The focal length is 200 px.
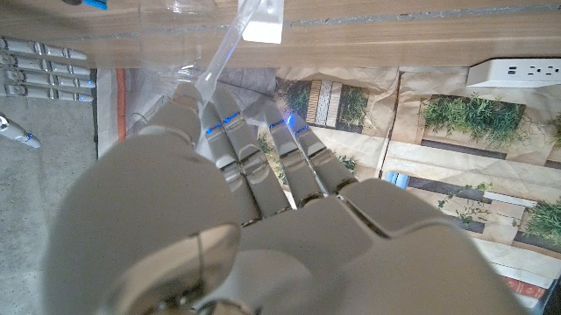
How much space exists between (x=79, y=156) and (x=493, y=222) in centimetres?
141.9

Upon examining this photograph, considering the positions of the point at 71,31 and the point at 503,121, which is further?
the point at 503,121

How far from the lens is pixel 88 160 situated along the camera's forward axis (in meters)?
0.835

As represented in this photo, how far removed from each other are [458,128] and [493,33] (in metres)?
0.240

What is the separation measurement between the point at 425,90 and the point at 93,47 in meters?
0.903

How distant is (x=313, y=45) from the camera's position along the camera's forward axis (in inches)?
16.84

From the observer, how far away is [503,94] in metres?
0.482

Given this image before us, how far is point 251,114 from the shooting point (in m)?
0.656

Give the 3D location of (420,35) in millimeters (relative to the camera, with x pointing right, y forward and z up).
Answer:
(257, 350, 207)

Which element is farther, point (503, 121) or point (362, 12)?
point (503, 121)

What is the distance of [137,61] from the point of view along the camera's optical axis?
650 mm

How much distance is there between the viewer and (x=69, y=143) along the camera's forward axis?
2.525 feet

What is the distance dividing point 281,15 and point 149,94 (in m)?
0.717

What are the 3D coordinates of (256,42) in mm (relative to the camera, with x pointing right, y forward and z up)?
(-43, 426, 239)

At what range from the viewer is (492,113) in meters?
0.495

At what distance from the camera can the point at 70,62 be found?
0.361 m

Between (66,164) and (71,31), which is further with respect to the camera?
(66,164)

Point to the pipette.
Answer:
(223, 54)
